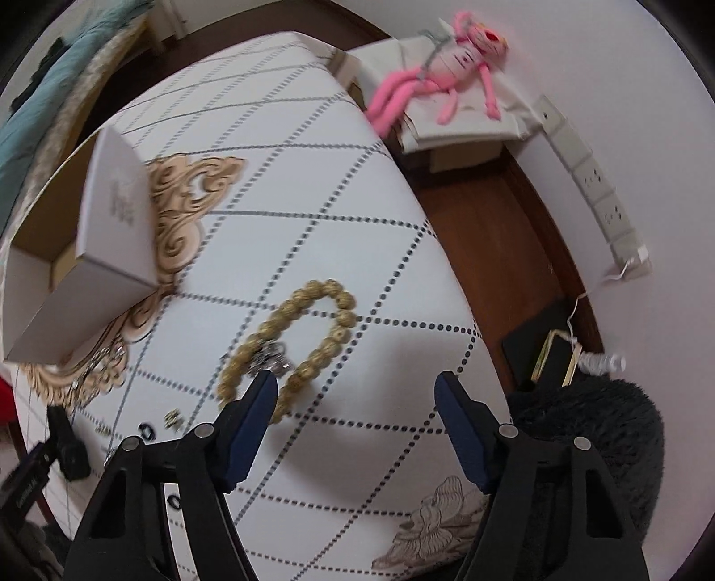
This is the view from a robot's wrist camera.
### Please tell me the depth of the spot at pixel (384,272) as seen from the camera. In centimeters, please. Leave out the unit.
15.2

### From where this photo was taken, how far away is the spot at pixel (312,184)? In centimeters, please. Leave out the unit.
16.2

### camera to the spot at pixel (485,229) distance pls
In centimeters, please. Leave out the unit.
63.0

